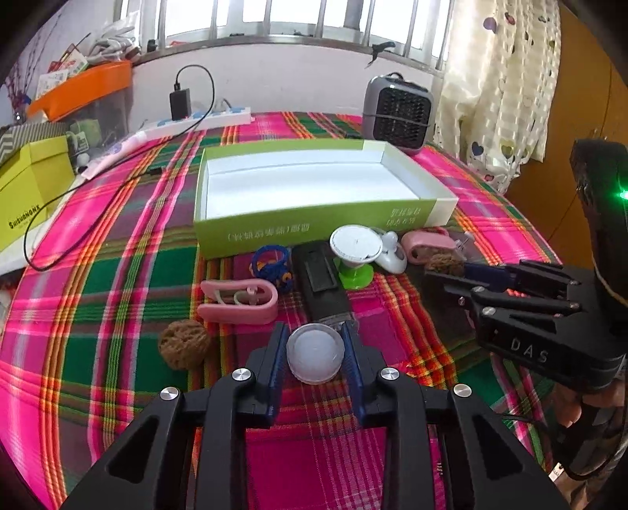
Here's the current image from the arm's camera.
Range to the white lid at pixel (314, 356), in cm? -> Approx. 11.1 cm.
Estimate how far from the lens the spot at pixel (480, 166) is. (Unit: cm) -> Approx. 64.9 cm.
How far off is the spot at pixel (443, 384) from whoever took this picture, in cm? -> Approx. 12.0 cm.
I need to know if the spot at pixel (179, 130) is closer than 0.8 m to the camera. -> Yes.
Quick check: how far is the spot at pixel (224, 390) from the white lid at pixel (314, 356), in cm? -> Approx. 5.2 cm.
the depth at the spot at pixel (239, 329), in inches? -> Approx. 5.4 in.
